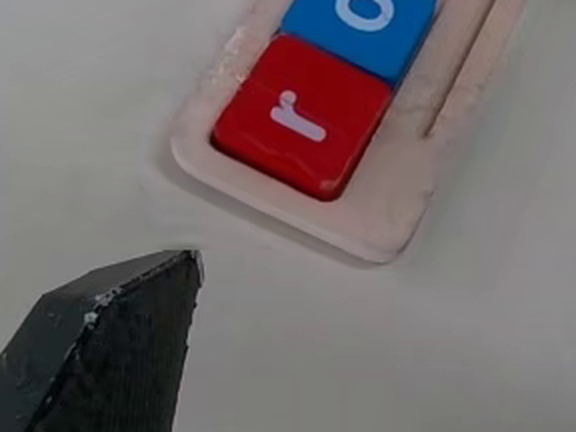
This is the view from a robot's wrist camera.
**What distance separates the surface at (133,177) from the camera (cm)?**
18.1 centimeters.

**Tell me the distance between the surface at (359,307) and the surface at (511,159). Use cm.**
5.3 centimeters.

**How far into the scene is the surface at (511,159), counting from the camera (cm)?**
18.6 centimeters.

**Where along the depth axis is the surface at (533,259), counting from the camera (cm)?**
17.6 centimeters.

